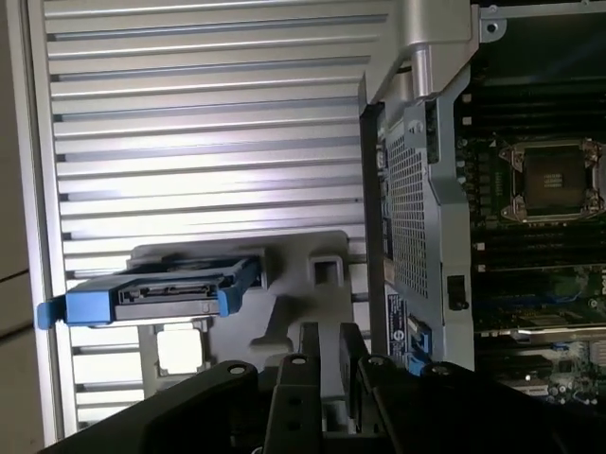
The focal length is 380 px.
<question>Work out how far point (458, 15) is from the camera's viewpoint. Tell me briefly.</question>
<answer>The distance from the camera to point (458, 15) is 20.0 cm.</answer>
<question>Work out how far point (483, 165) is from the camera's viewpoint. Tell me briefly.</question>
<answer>Relative to the camera, point (483, 165) sits at a depth of 34.7 cm.</answer>
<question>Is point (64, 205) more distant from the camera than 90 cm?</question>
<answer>No</answer>
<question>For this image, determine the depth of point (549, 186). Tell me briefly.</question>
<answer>The range from the camera to point (549, 186) is 35.2 cm.</answer>
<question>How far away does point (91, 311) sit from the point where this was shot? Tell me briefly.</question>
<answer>Point (91, 311) is at a depth of 22.3 cm.</answer>
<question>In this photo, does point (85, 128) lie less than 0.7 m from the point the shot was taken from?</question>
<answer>Yes</answer>
